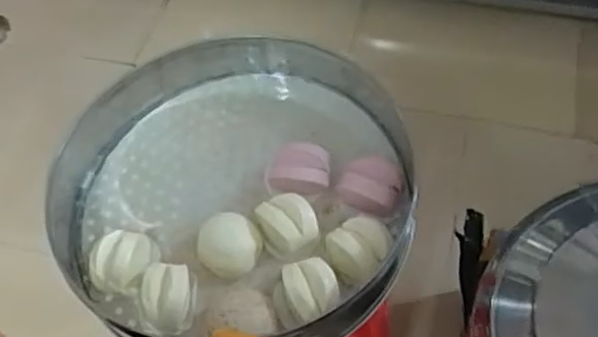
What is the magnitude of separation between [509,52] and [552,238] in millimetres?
825

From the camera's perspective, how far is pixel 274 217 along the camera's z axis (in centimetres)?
85.8

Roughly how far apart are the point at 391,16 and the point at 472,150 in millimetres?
535

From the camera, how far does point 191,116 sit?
1027 mm

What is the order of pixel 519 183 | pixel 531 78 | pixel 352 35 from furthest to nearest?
pixel 352 35 > pixel 531 78 > pixel 519 183

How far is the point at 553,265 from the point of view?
2.971ft

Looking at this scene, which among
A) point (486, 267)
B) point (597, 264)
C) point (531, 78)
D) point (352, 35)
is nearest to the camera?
point (597, 264)

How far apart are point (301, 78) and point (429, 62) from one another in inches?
33.27

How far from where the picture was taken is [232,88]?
105.0 cm

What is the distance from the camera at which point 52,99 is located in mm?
1859

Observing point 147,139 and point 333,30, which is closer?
point 147,139

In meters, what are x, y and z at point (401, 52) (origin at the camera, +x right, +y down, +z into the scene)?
(0.307, -0.346, 1.796)

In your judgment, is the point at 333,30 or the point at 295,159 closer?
the point at 295,159

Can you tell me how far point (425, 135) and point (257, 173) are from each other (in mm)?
684

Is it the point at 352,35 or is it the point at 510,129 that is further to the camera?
the point at 352,35

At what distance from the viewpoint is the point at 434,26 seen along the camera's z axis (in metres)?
1.711

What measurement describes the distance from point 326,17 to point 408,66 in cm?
29.4

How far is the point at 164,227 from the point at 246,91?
0.940 ft

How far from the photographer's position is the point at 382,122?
0.972 metres

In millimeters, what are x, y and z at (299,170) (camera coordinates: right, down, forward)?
(0, 3, 871)

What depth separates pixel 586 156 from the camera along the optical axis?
4.390ft

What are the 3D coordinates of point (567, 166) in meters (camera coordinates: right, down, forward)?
(0.602, -0.005, 1.346)

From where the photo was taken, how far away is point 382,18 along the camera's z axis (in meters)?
1.787
